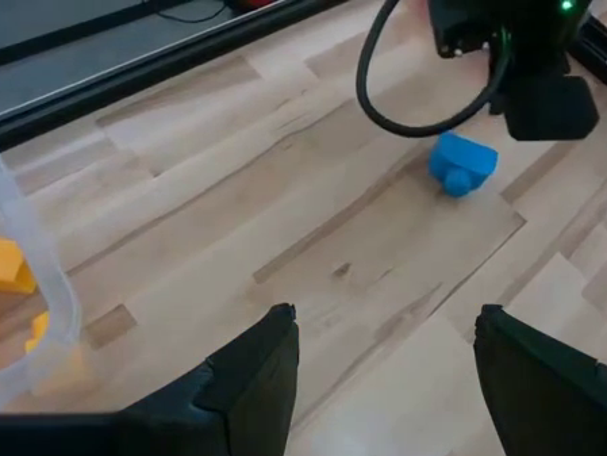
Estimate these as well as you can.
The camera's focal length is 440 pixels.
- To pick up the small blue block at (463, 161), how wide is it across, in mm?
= 61
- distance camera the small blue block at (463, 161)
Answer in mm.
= 439
